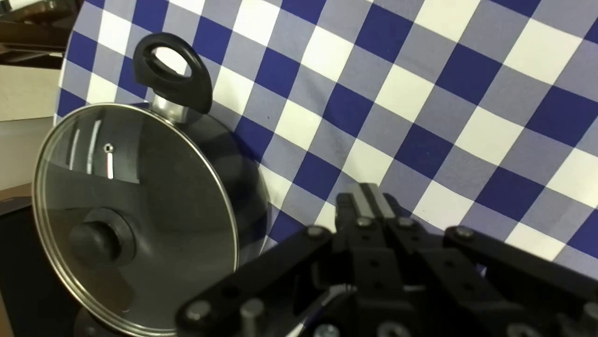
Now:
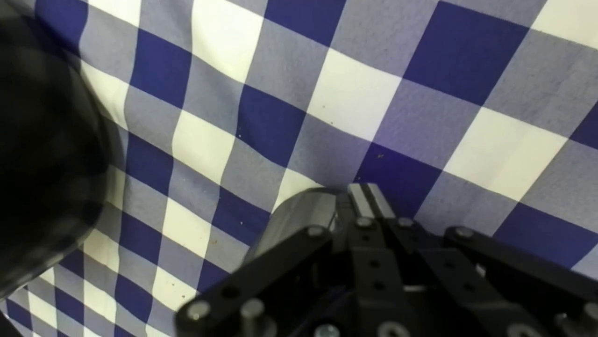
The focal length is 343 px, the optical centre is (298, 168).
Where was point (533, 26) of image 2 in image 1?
[549, 185]
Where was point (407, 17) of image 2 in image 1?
[481, 171]
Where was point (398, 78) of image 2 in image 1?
[473, 201]
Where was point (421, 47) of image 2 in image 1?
[488, 187]
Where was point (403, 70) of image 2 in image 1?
[477, 197]
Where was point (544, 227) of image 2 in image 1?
hidden
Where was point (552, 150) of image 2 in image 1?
[559, 249]
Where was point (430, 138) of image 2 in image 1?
[489, 235]
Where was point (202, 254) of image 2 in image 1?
hidden
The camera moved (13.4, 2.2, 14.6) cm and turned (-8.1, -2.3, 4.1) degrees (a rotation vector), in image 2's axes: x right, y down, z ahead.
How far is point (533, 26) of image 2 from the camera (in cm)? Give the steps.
In image 1: (549, 185)
Lens distortion: small
With the camera's turn undone = (549, 185) rotated by (8.1, 2.3, -4.1) degrees = (571, 117)
Shift in y = 117 - 26 = 91 px
Pixels from centre = 117 - 168 = -51 px
Depth = (focal length * move down - pixels from centre * move ahead) / shift = (343 * 2.2 - (-51) * 14.6) / 91 = (754.6 - (-744.6)) / 91 = 1499.2 / 91 = 16.5 cm
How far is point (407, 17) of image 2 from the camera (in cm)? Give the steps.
In image 1: (481, 171)
Lens distortion: small
With the camera's turn undone = (481, 171) rotated by (8.1, 2.3, -4.1) degrees = (499, 108)
Shift in x = 499 - 407 = 92 px
Pixels from centre = 499 - 298 = 201 px
Depth = (focal length * move right - pixels from centre * move ahead) / shift = (343 * 13.4 - 201 * 14.6) / 92 = (4596.2 - 2934.6) / 92 = 1661.6 / 92 = 18.1 cm
